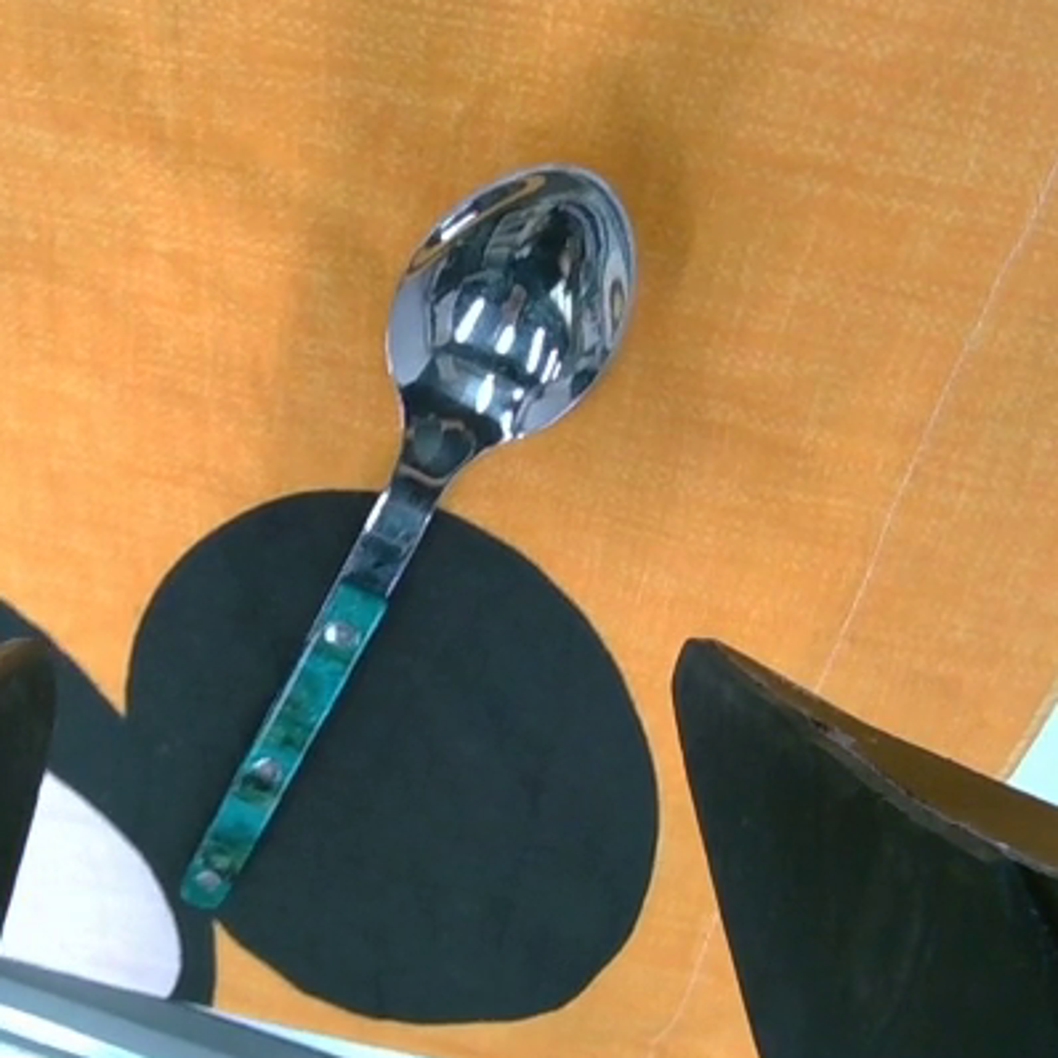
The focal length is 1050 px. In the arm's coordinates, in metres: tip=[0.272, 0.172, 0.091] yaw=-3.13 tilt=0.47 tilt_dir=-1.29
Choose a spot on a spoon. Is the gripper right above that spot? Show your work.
Spoon: pixel (394, 532)
Where the gripper would land: (413, 470)
Offset right in the image ≈ -0.004 m
Offset up in the image ≈ -0.015 m
Image right, in the arm's axes = (cos(yaw), sin(yaw)) = (cos(-3.13), sin(-3.13)) = (-1.000, -0.012)
Image up, in the arm's axes = (-sin(yaw), cos(yaw)) = (0.012, -1.000)
Move = offset right × image right + offset up × image up = -0.004 × (-1.000, -0.012) + (-0.015) × (0.012, -1.000) = (0.004, 0.015) m
New position = tip + move = (0.272, 0.172) + (0.004, 0.015) = (0.276, 0.187) m
Length of the move = √(0.004² + 0.015²) = 0.016 m
Lined up (within 0.02 m)? 0.016 < 0.02, so yes
